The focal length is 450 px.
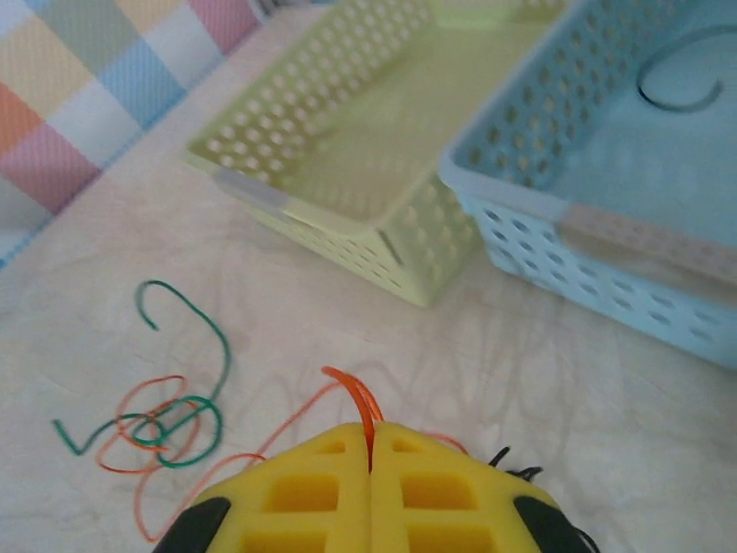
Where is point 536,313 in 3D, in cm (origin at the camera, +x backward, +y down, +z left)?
(-23.1, 1.8, -8.9)

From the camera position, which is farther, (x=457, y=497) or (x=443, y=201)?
(x=443, y=201)

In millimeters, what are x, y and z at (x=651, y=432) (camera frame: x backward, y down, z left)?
(-182, 63, -117)

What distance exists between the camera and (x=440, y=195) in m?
0.216

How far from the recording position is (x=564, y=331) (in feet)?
0.721

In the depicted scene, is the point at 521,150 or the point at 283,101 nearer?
the point at 521,150

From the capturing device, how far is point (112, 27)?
23.49 inches

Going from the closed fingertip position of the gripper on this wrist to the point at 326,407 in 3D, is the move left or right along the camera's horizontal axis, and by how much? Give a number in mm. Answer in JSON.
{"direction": "left", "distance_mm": 22}

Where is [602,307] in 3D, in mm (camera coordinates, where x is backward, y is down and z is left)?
(-205, 13, -109)

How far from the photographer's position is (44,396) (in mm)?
363

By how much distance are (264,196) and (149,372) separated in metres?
0.174

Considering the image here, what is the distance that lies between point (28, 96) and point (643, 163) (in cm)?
67.2

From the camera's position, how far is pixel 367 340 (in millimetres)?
265

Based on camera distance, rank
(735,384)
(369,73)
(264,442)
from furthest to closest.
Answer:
1. (369,73)
2. (264,442)
3. (735,384)

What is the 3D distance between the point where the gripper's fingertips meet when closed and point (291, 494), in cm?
2.4

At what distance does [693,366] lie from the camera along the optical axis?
0.188m

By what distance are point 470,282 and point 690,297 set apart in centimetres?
11.6

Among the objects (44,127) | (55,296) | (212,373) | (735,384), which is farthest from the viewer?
(44,127)

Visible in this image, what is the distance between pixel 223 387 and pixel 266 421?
0.150ft

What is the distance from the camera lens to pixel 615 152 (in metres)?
0.264

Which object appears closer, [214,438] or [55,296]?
[214,438]

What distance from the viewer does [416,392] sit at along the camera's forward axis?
0.767 ft

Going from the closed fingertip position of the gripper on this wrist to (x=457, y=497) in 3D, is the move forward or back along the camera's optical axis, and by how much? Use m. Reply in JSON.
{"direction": "back", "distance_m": 0.021}

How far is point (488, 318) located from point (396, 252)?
66 mm

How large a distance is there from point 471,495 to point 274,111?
34.8 centimetres

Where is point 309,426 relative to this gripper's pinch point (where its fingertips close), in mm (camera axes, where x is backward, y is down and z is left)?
(-155, 47, 31)

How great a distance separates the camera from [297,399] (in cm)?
26.2
